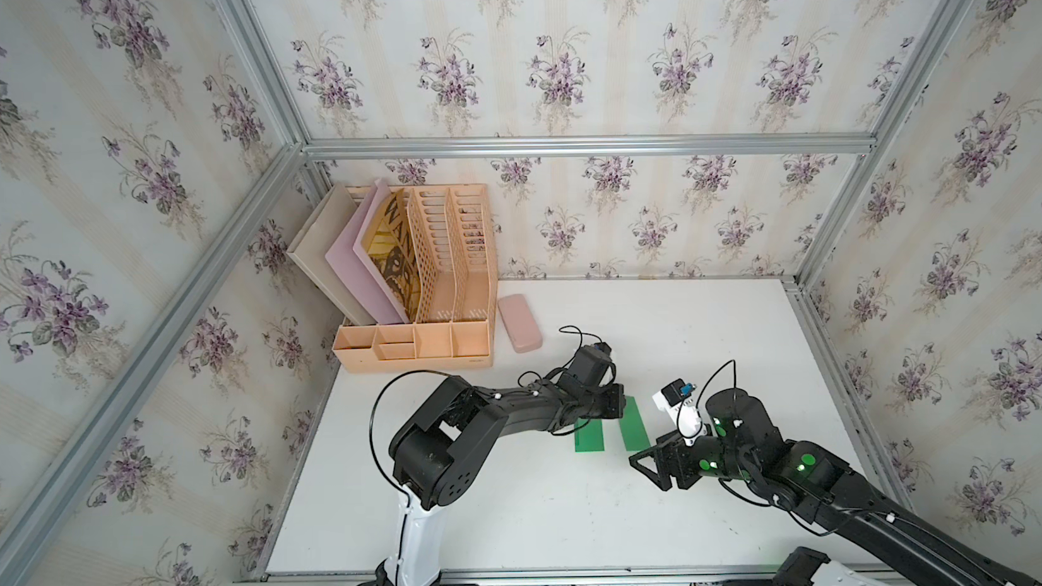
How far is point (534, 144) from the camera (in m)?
0.971
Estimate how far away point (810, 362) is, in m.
1.084
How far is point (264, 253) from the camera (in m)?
0.874
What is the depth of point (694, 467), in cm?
65.9
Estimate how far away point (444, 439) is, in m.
0.542
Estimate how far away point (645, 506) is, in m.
0.862
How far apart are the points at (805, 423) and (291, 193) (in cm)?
120.2
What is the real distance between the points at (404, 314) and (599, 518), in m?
0.597
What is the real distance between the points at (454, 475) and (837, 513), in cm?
42.2
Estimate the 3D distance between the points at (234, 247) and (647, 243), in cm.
87.6
